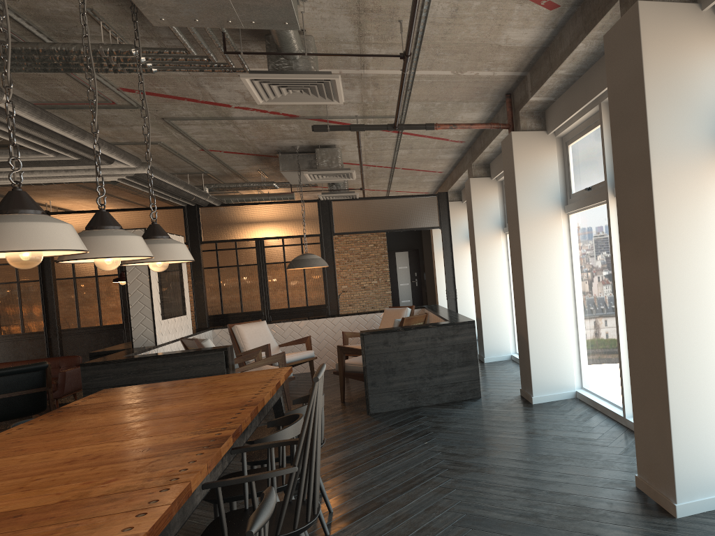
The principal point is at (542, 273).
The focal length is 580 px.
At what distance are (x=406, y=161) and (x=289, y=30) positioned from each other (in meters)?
5.49

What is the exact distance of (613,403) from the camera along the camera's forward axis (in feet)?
16.8

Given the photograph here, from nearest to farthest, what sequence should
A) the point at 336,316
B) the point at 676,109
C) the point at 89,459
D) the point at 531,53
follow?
1. the point at 89,459
2. the point at 676,109
3. the point at 531,53
4. the point at 336,316

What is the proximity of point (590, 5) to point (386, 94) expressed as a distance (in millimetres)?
2504

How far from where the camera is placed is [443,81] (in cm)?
530

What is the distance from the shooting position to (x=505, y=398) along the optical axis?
6047 millimetres

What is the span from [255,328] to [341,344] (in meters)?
1.40

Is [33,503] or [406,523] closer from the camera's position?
[33,503]

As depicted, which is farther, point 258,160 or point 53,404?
point 258,160

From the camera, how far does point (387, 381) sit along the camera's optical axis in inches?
232

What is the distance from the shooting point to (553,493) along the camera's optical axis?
3464 millimetres

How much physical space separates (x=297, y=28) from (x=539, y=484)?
3103 millimetres

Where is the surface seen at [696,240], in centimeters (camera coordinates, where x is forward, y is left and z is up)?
(305, -81, 18)

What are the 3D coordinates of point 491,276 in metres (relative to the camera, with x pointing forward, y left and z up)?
(8.42, 0.73, -0.04)

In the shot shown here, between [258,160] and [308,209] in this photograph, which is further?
[308,209]

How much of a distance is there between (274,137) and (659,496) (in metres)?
5.97

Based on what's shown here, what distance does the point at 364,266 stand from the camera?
14.4 meters

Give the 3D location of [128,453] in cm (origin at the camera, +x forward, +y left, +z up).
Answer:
(219, 155, -68)

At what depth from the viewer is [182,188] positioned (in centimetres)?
743

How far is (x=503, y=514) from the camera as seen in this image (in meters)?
3.22

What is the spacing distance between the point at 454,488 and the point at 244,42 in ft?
11.1

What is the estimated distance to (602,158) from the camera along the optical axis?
16.4ft

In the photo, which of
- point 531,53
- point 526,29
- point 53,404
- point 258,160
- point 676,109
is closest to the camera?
point 676,109
